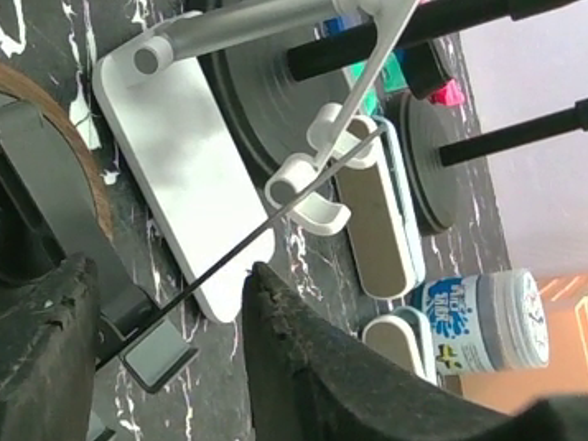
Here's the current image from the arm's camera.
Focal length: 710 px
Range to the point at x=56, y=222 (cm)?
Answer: 16.8 centimeters
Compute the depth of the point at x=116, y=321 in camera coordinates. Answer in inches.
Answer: 6.5 inches
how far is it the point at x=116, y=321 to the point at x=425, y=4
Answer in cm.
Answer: 20.7 centimeters
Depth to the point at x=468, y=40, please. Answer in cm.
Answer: 88.1 centimeters
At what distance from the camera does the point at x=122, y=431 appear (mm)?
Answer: 220 millimeters
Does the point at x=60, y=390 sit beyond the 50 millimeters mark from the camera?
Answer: yes
